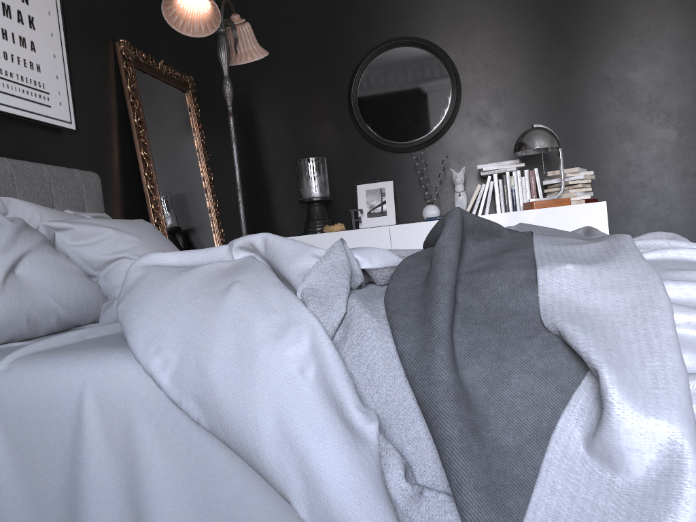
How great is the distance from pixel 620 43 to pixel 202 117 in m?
3.29

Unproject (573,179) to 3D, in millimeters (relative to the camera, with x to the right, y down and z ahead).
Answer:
(1618, -675, 4326)

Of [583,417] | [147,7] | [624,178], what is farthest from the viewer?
[624,178]

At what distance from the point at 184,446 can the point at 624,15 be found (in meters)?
4.69

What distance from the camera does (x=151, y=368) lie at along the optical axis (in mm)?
1241

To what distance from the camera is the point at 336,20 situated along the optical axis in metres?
4.99

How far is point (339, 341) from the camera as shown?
1.19 m

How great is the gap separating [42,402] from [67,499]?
0.22 metres

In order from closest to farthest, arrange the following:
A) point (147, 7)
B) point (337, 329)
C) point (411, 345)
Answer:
point (411, 345) → point (337, 329) → point (147, 7)

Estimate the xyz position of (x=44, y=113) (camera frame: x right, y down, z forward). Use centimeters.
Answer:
(-150, -79, 298)

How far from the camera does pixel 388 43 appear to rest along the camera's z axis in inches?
191

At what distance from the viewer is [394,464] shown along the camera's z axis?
920 mm

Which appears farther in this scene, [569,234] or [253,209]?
[253,209]

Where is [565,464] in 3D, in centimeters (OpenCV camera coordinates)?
(32, 28, 88)

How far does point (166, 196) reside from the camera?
3954mm

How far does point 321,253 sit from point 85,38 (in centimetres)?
279

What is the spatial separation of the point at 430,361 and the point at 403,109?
417 cm

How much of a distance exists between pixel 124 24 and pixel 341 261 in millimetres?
3246

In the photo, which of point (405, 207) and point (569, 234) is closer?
point (569, 234)

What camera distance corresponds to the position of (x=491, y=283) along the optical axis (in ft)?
3.80

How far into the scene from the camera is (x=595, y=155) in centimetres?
464

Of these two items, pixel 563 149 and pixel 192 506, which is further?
pixel 563 149

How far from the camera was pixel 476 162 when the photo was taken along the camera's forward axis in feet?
15.8
